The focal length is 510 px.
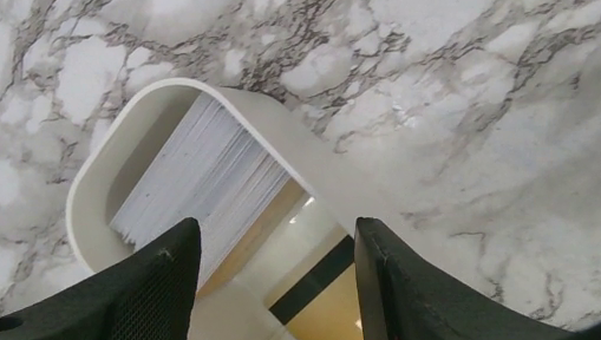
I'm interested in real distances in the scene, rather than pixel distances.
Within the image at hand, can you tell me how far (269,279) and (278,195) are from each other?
0.256 ft

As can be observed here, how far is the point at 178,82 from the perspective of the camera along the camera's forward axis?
0.669ft

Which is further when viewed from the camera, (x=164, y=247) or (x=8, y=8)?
(x=8, y=8)

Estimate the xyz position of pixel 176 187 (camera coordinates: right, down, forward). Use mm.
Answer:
(-56, 8, 233)

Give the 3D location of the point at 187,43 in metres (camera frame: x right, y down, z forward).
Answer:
(-0.064, -0.072, 0.289)

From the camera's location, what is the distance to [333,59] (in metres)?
0.265

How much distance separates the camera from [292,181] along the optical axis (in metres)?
0.224

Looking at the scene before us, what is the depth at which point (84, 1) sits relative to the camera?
307 millimetres

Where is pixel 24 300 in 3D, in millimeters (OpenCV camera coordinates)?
(-186, 88, 343)

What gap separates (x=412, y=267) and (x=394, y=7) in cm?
18.3

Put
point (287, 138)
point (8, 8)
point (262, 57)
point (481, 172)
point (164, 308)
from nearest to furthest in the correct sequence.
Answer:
point (164, 308) → point (287, 138) → point (481, 172) → point (262, 57) → point (8, 8)

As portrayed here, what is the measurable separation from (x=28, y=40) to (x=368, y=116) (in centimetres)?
22.2

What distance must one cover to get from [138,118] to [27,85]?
150 mm

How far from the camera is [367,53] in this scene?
260 millimetres

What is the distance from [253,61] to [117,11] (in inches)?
3.62

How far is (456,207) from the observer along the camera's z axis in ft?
0.835

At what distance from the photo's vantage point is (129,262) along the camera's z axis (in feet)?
0.349

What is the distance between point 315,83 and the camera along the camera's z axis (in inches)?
10.61

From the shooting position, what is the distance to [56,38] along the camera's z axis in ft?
1.033

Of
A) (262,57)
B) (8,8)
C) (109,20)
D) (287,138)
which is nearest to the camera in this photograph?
(287,138)

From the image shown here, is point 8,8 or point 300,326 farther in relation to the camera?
point 8,8

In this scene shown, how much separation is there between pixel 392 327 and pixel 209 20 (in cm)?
23.1

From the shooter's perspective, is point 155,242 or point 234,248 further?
point 234,248
